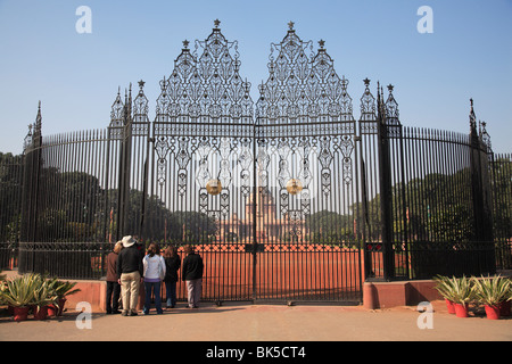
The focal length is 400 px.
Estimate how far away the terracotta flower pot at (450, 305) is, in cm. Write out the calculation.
Edge pixels: (447, 299), (451, 314)
Physical size: about 33.1 cm
Size in pixels = sqrt((451 - 447)^2 + (314 - 299)^2) = 16 px
Distance from the camera = focal length * physical size / size in pixels = 400 * 33.1 / 16 = 827.5 cm
